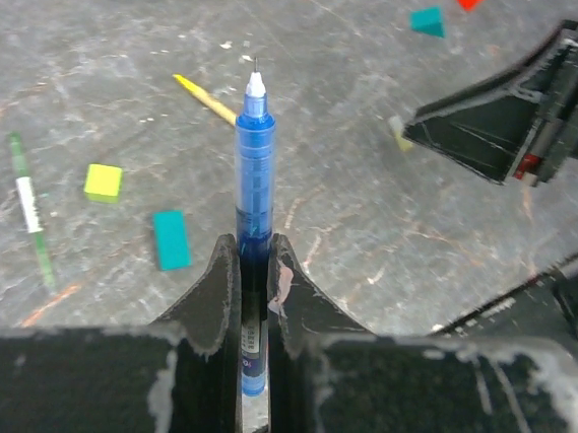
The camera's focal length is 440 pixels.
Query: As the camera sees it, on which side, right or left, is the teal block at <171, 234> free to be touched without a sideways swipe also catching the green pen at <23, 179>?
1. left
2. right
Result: 2
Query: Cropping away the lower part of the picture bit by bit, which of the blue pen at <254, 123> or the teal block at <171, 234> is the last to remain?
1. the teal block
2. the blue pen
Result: 2
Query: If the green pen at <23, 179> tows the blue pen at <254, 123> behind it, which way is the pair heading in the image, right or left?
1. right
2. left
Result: 2
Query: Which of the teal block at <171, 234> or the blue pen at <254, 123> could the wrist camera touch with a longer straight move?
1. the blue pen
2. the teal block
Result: 2
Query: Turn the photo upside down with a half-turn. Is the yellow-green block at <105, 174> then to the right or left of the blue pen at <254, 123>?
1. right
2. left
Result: 1
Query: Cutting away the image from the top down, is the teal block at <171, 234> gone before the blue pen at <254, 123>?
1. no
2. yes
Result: 1
